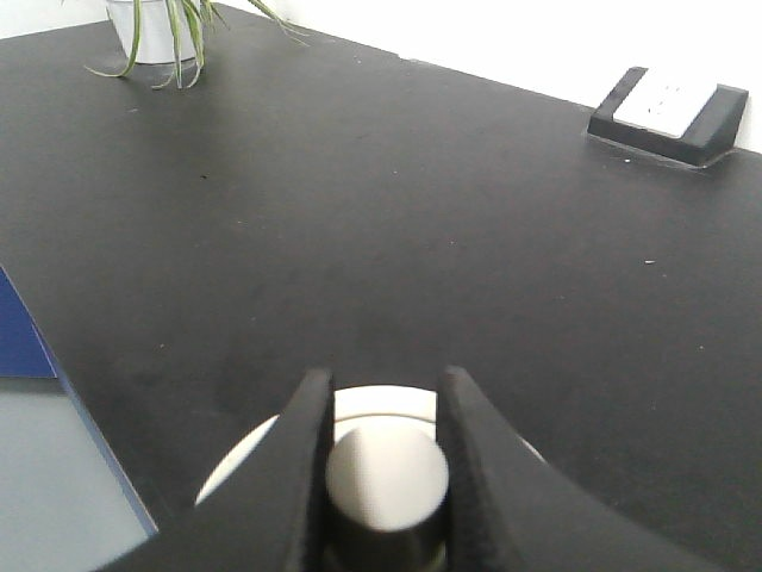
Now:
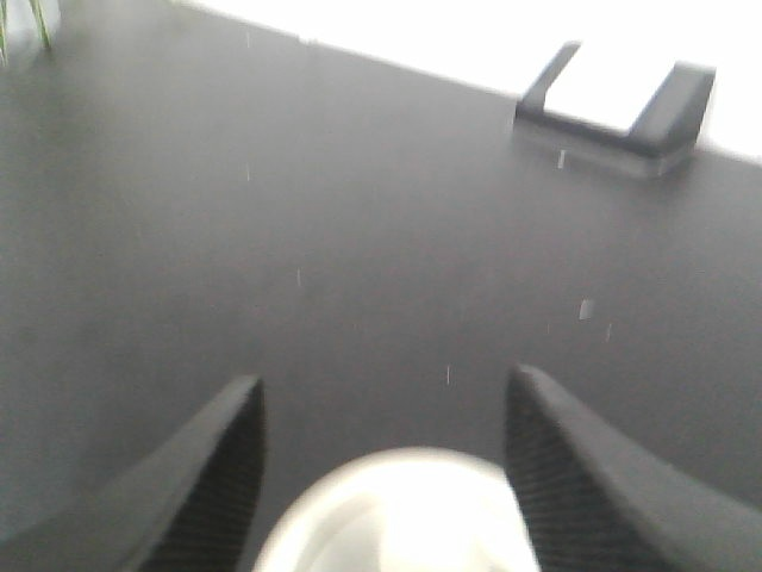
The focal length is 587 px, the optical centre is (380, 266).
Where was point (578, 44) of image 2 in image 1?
[644, 69]
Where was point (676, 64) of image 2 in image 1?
[718, 87]
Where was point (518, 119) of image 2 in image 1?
[592, 128]
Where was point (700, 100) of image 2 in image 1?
[736, 115]
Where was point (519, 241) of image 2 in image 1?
[600, 220]
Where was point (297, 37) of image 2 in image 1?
[396, 57]
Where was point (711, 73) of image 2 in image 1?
[744, 94]
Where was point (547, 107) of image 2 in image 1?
[615, 119]
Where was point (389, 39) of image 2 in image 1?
[479, 60]
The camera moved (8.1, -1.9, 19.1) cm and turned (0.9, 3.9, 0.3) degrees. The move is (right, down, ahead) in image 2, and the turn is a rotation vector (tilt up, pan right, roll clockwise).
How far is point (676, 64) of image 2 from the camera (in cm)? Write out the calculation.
Match in image 1: (718, 87)
Lens distortion: small
With the camera's turn undone = (718, 87) rotated by (-0.9, -3.9, -0.3) degrees = (664, 102)
Disparity in y = 102 - 64 = 38 px
Pixels from centre = 102 - 266 = -164 px
Depth = (focal length * move down - pixels from centre * move ahead) / disparity = (587 * (-1.9) - (-164) * 19.1) / 38 = (-1115.3 - (-3132.4)) / 38 = 2017.1 / 38 = 53.1 cm
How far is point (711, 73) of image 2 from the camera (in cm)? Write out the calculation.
Match in image 1: (744, 94)
Lens distortion: small
With the camera's turn undone = (744, 94) rotated by (-0.9, -3.9, -0.3) degrees = (689, 109)
Disparity in y = 109 - 73 = 36 px
Pixels from centre = 109 - 266 = -157 px
Depth = (focal length * move down - pixels from centre * move ahead) / disparity = (587 * (-1.9) - (-157) * 19.1) / 36 = (-1115.3 - (-2998.7)) / 36 = 1883.4 / 36 = 52.3 cm
